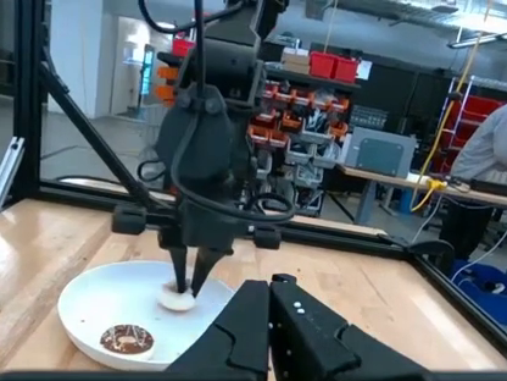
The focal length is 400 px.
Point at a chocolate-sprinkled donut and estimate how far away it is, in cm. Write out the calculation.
Pixel: (127, 340)
Endpoints: (100, 339), (152, 339)
Size in the image = 152 - 100 = 52 px
Physical size ≈ 4.6 cm
Depth = focal length * physical size / size in the image = 400 * 4.6 / 52 = 35.4 cm
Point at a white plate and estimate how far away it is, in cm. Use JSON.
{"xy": [109, 297], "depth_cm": 44.0}
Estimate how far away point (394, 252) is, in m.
0.740
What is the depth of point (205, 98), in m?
0.319
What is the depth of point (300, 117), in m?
2.183
